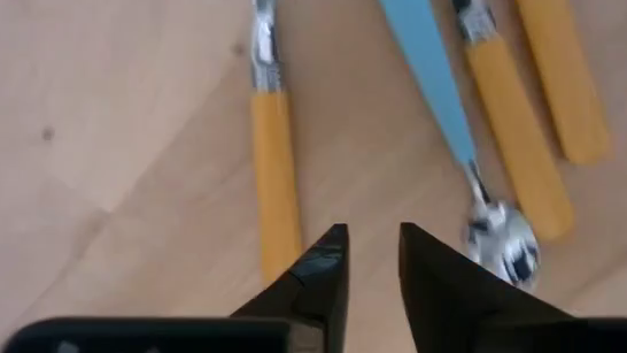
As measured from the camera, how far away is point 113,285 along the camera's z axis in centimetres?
17.9

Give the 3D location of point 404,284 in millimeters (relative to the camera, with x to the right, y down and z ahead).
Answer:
(23, 27, 93)

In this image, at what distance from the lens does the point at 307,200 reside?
15.8 cm

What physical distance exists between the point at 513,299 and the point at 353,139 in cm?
9.6

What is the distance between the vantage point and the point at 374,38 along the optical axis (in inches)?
5.20

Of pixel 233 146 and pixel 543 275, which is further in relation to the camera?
pixel 543 275

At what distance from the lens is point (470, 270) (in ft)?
0.24

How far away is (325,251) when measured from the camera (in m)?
0.08

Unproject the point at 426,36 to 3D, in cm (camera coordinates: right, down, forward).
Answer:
(3.9, -4.8, 12.5)

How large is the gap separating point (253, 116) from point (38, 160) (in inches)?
3.55

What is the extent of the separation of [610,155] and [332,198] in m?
0.12

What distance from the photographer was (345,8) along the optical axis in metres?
0.13

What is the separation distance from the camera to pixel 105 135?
150 mm

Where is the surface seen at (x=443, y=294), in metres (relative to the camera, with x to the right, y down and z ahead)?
(0.024, 0.022, 0.067)

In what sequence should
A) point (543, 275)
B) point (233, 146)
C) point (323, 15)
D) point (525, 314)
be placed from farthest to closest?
point (543, 275) → point (233, 146) → point (323, 15) → point (525, 314)

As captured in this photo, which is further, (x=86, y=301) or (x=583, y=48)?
(x=86, y=301)

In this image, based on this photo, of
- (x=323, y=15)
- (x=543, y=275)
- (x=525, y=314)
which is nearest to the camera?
(x=525, y=314)

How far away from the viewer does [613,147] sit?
0.476ft

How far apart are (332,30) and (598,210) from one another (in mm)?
139

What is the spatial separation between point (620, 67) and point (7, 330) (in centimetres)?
29.9

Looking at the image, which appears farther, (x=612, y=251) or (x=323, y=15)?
(x=612, y=251)

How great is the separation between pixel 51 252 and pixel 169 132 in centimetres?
8.4

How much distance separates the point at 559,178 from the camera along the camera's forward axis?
5.71 inches
